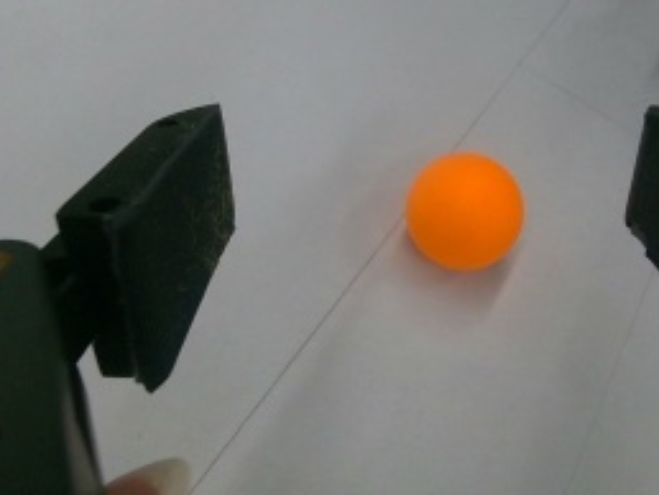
Prompt: Width of the ball greater than 1.8 cm?
Response: yes

Prompt: What depth would a depth sensor at the camera report for the ball?
Response: 17.4 cm

